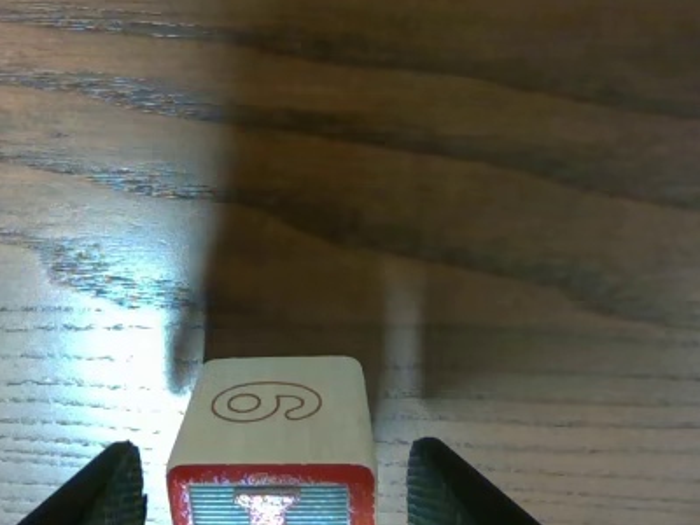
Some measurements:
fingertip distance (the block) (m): 0.02
